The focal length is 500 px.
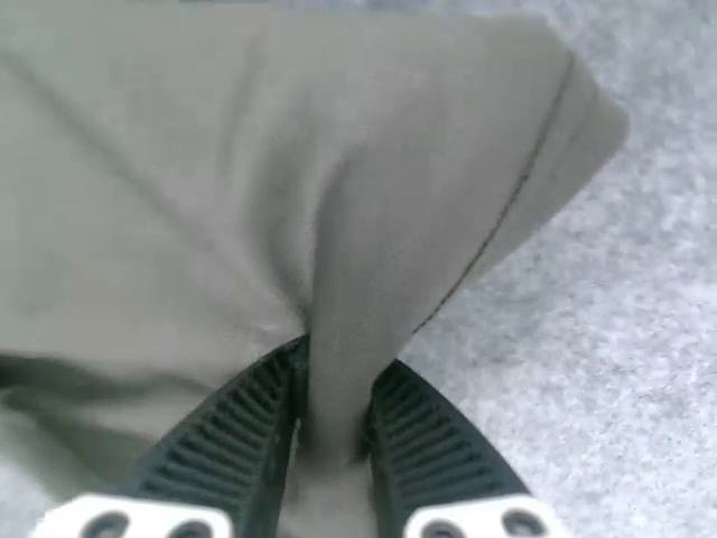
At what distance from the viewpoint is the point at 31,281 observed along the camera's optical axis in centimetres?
15.7

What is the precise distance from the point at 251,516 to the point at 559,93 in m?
0.127

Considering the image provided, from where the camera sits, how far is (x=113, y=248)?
15.6cm

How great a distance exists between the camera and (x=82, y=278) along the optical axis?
6.25 inches

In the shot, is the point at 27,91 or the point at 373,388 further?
the point at 27,91

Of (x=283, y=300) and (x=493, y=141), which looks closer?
(x=493, y=141)

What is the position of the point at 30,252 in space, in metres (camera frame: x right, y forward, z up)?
(-0.104, 0.155, 0.005)

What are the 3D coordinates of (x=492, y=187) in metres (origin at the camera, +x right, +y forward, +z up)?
(0.035, 0.145, 0.023)

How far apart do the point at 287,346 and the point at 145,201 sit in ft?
0.216

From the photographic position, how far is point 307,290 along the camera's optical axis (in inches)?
6.26

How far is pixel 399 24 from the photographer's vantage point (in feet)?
0.440

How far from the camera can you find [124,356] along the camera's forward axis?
0.547 ft

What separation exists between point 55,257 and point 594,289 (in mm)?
173

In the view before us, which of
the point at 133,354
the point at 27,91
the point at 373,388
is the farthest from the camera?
the point at 133,354

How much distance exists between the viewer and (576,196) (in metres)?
0.154

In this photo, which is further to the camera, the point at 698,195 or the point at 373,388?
the point at 698,195

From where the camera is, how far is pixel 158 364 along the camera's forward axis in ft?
0.554

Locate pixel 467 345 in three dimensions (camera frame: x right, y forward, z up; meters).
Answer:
(0.034, 0.177, -0.027)

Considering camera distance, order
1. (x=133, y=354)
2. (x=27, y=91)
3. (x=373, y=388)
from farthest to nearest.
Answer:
(x=133, y=354) > (x=27, y=91) > (x=373, y=388)

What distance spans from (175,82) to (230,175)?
28mm

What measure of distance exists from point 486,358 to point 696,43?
114mm

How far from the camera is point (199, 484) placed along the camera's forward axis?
82 mm

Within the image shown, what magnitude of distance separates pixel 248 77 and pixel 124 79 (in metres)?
0.034
